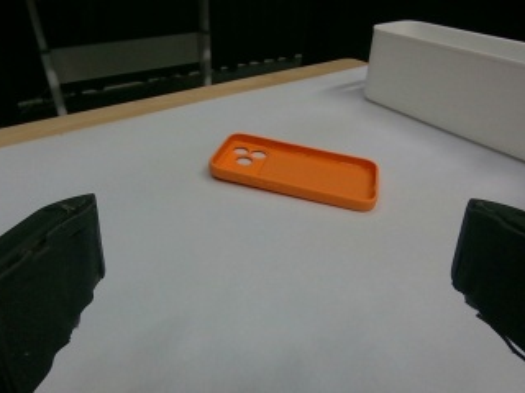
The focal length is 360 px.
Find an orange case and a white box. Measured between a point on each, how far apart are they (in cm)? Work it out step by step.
Orange case: at (304, 172), depth ≈ 34.3 cm
White box: at (496, 89), depth ≈ 36.6 cm
Offset across the image ≈ 22.2 cm
Depth offset = 36.6 - 34.3 = 2.3 cm
Total distance = sqrt(offset across the image^2 + depth offset^2) = sqrt(22.2^2 + 2.3^2) = 22.3 cm
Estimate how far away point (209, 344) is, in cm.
20.0
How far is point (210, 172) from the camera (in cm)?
34.1
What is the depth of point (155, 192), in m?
0.31
